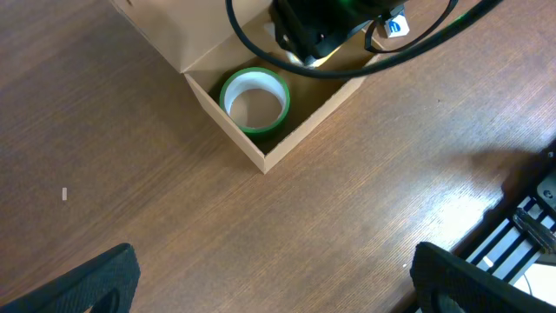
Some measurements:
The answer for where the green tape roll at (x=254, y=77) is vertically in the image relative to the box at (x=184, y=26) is down.
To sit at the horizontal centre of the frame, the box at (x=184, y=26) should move right.
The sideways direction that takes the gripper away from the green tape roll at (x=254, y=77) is right.
